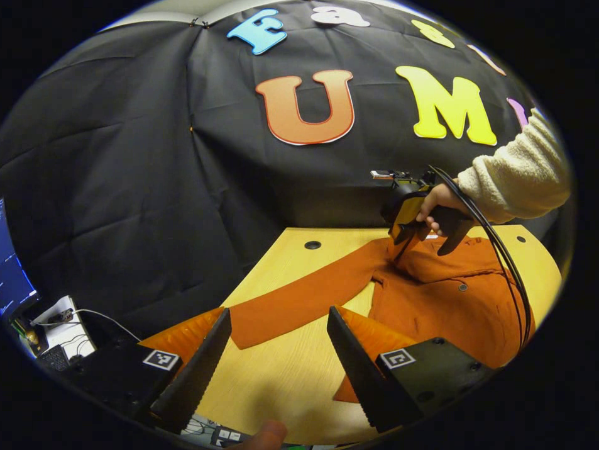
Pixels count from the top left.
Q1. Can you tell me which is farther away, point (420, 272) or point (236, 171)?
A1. point (236, 171)

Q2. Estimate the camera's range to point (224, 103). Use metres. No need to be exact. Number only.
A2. 0.53

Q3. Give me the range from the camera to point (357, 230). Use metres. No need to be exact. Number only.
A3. 0.67

